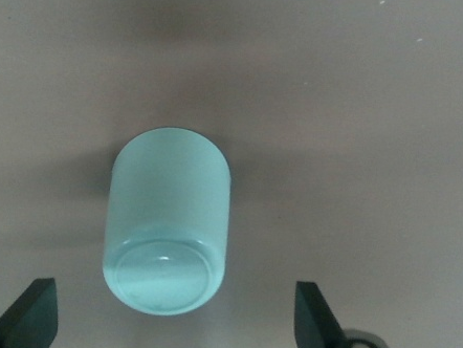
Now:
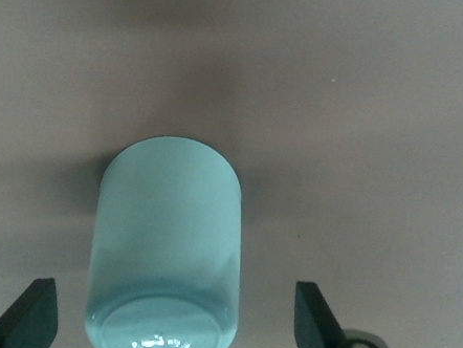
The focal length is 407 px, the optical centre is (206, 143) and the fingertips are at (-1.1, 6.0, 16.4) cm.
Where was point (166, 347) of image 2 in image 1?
[166, 288]
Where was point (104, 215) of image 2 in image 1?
[116, 190]
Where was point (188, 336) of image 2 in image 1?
[184, 278]
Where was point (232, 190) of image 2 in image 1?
[222, 171]
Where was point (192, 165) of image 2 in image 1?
[189, 149]
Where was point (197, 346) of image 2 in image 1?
[191, 287]
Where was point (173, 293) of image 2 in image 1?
[173, 239]
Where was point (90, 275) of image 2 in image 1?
[105, 236]
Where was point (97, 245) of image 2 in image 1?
[111, 213]
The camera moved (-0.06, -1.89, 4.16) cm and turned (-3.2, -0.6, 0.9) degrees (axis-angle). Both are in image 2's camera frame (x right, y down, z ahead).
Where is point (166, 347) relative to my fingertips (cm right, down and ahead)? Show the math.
In image 1: (166, 288)
Lens distortion: small
Without the rotation = (166, 288) rotated by (3.2, 0.6, -0.9) degrees = (173, 263)
Disparity in y = 263 - 347 = -84 px
Pixels from centre = 263 - 143 = 120 px
Depth = (focal length * move down - pixels from centre * move ahead) / disparity = (407 * (-1.89) - 120 * 4.16) / (-84) = (-769.23 - 499.2) / (-84) = -1268.43 / (-84) = 15.1 cm
Right of the camera = (x - centre x) * depth / focal length = (166 - 206) * 15.1 / 407 = -1.5 cm
Down from the camera = (y - centre y) * depth / focal length = (347 - 143) * 15.1 / 407 = 7.6 cm
Offset = (right, down, depth) - fingertips = (-1.5, 7.6, 15.1) - (-1.1, 6.0, 16.4) = (-0.4, 1.6, -1.3) cm
If I closed now, would that point be between the fingertips? maybe
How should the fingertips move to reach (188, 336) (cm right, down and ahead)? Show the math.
In image 1: (184, 278)
Lens distortion: small
Without the rotation = (184, 278) rotated by (3.2, 0.6, -0.9) degrees = (191, 253)
Disparity in y = 253 - 336 = -83 px
Pixels from centre = 253 - 143 = 110 px
Depth = (focal length * move down - pixels from centre * move ahead) / disparity = (407 * (-1.89) - 110 * 4.16) / (-83) = (-769.23 - 457.6) / (-83) = -1226.83 / (-83) = 14.8 cm
Right of the camera = (x - centre x) * depth / focal length = (188 - 206) * 14.8 / 407 = -0.7 cm
Down from the camera = (y - centre y) * depth / focal length = (336 - 143) * 14.8 / 407 = 7.0 cm
Offset = (right, down, depth) - fingertips = (-0.7, 7.0, 14.8) - (-1.1, 6.0, 16.4) = (0.4, 1.0, -1.6) cm
If I closed now, would that point be between the fingertips? yes
